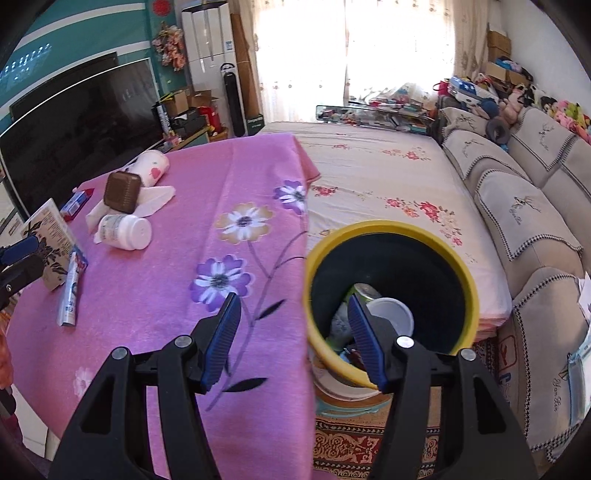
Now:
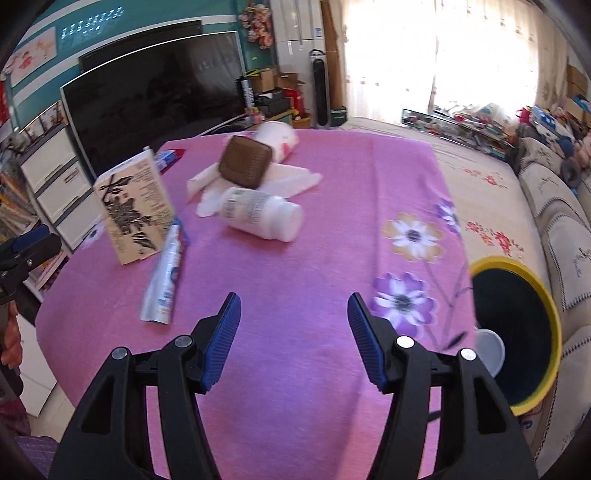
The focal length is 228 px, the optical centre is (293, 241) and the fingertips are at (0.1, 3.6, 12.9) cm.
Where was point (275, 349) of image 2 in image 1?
[128, 329]
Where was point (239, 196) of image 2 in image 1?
[108, 221]
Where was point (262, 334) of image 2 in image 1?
[122, 320]
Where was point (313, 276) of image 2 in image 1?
[157, 271]
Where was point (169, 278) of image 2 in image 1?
[72, 291]
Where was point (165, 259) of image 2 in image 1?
[69, 278]
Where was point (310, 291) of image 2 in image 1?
[153, 282]
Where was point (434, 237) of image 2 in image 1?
[264, 218]
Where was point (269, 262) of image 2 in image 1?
[132, 267]
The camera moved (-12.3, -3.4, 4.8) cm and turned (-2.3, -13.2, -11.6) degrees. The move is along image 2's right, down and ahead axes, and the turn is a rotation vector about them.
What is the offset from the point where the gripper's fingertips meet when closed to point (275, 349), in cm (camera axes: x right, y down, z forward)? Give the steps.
In image 1: (128, 329)
Lens distortion: too large to triangulate
Depth ≈ 16.4 cm
Right of the camera ≈ -1.4 cm
Down from the camera ≈ 8.5 cm
Offset = (right, down, depth) − fingertips = (-1.4, 8.5, 16.4) − (0.1, 3.6, 12.9) = (-1.5, 4.9, 3.5) cm
If I closed now, would that point be between the fingertips? no
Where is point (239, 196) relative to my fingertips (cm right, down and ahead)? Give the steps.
In image 1: (108, 221)
Lens distortion: too large to triangulate
Depth ≈ 23.0 cm
Right of the camera ≈ -5.6 cm
Down from the camera ≈ -4.7 cm
Offset = (right, down, depth) − fingertips = (-5.6, -4.7, 23.0) − (0.1, 3.6, 12.9) = (-5.7, -8.3, 10.1) cm
If I closed now, would that point be between the fingertips? no
